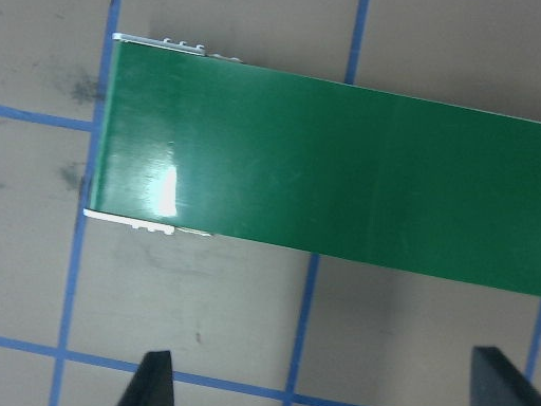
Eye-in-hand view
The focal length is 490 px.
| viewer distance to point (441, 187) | 0.42 m |
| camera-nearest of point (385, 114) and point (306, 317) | point (385, 114) |
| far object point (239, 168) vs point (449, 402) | point (449, 402) |
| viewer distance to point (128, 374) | 0.52 m |
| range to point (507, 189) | 0.42 m |
